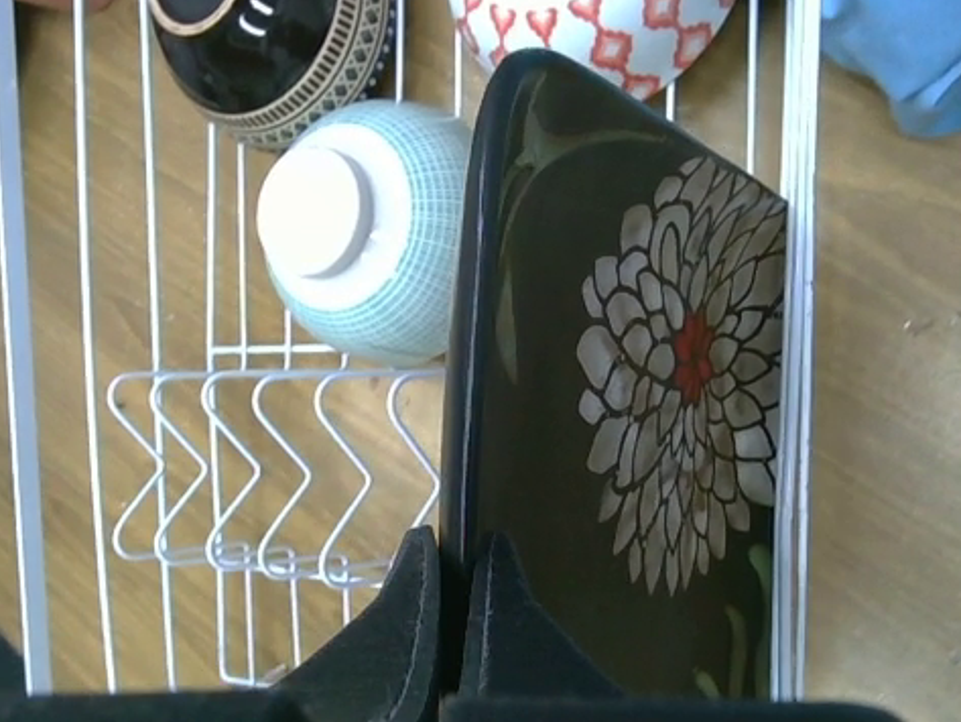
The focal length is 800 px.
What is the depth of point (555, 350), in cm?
15.0
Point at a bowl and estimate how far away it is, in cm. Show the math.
Pixel: (273, 39)
Edge pixels: (163, 50), (389, 50)
Size in the image = 389 − 163 = 226 px
Real size ≈ 9.2 cm
Depth = focal length × real size / size in the image = 800 × 9.2 / 226 = 32.6 cm
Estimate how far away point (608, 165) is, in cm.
15.7
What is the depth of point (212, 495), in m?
0.436
